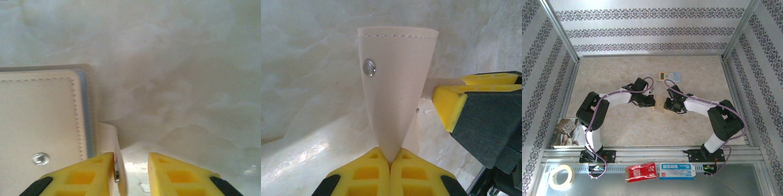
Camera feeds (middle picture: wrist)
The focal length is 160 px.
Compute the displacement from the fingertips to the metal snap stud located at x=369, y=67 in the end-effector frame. 1.0 centimeters to the left / 5.3 centimeters up / 0.4 centimeters forward.
